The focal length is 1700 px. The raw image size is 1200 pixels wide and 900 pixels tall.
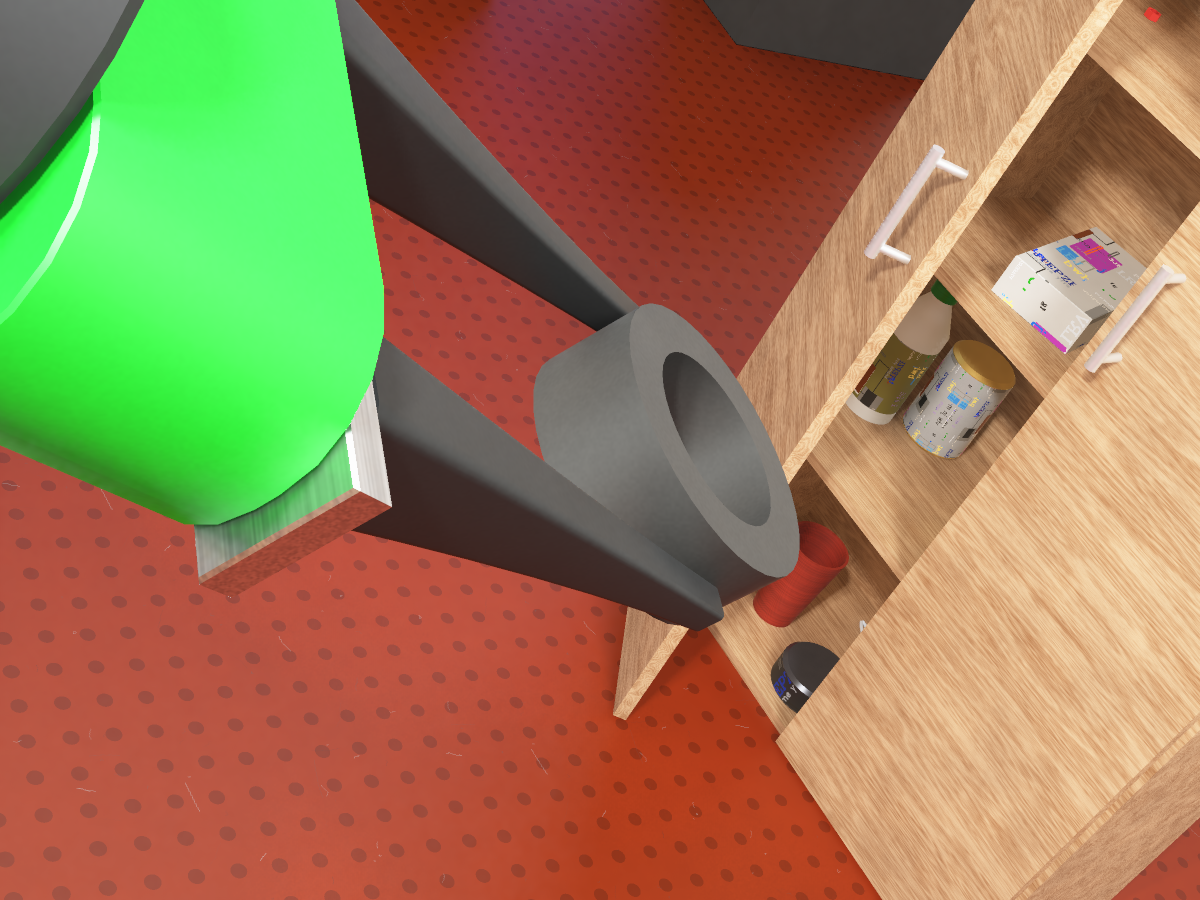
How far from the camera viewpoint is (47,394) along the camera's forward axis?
0.158 meters

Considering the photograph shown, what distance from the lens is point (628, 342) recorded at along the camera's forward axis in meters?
0.265

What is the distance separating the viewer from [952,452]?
70.17 inches

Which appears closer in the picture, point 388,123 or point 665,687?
point 388,123

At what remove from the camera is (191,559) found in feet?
5.227

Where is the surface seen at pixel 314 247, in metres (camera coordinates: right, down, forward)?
(-0.029, -0.021, 0.173)

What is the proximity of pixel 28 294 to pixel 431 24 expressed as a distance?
8.251 ft

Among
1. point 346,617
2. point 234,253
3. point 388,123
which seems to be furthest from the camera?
point 346,617

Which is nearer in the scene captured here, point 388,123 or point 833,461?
point 388,123

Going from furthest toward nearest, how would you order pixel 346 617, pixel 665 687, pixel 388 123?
pixel 665 687 → pixel 346 617 → pixel 388 123

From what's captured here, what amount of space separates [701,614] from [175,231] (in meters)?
0.125

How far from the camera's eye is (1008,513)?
1497mm

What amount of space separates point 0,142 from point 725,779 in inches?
62.34

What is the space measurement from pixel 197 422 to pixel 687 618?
11.1 cm

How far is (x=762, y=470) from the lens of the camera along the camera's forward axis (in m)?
0.291

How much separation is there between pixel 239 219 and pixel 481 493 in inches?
2.18

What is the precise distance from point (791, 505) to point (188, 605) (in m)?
1.329

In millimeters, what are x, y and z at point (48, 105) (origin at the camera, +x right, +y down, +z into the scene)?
(-48, -30, 148)

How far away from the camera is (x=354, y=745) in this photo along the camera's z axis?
4.973 ft

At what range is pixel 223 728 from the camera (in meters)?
1.469

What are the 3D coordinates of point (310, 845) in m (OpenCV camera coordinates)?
(-0.242, 0.331, 1.420)

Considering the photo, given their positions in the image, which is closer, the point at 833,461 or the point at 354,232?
the point at 354,232

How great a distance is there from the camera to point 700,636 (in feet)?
5.972
